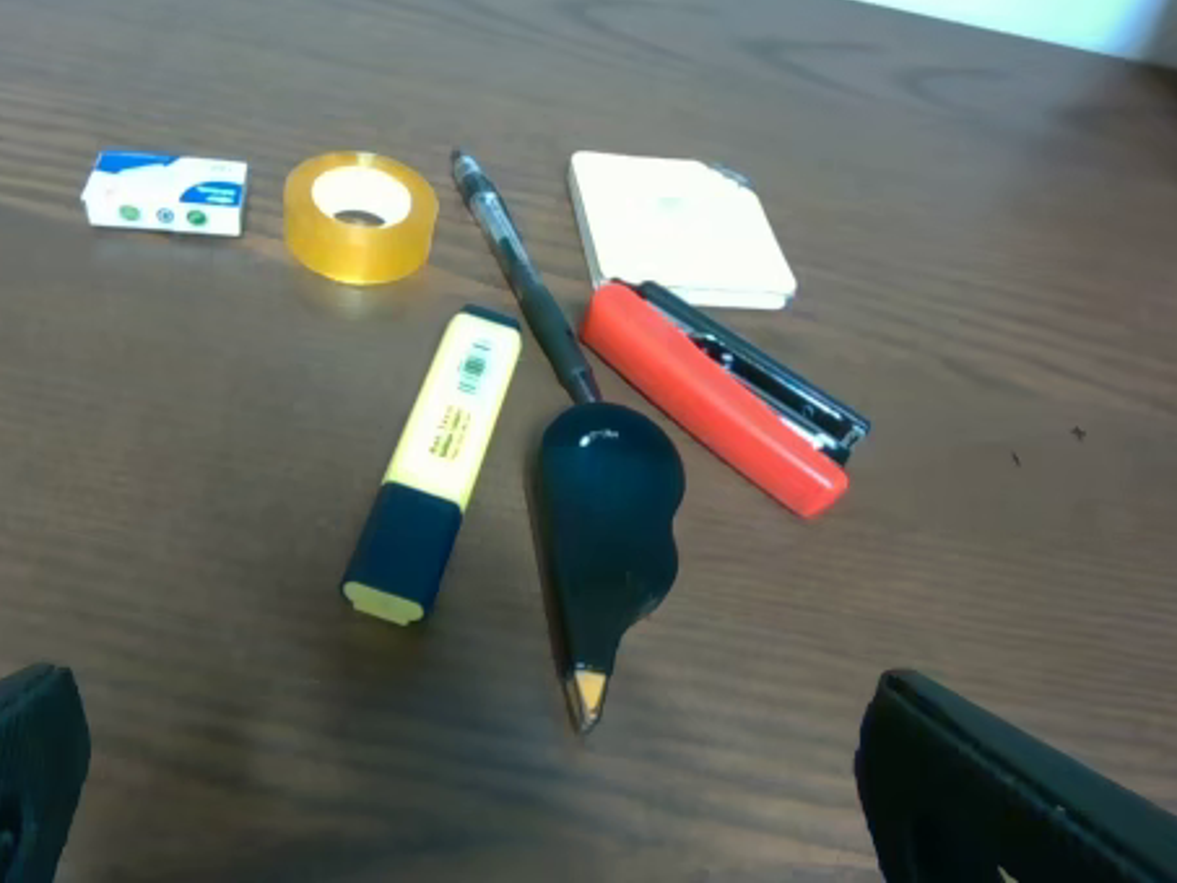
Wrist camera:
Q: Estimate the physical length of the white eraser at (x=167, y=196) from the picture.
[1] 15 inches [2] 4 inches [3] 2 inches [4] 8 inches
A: 3
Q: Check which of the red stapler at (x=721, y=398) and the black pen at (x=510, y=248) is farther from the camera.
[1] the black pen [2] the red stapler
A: 1
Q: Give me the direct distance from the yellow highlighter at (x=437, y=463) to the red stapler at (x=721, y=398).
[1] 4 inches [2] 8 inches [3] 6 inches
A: 1
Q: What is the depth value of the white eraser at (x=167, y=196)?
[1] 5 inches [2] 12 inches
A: 2
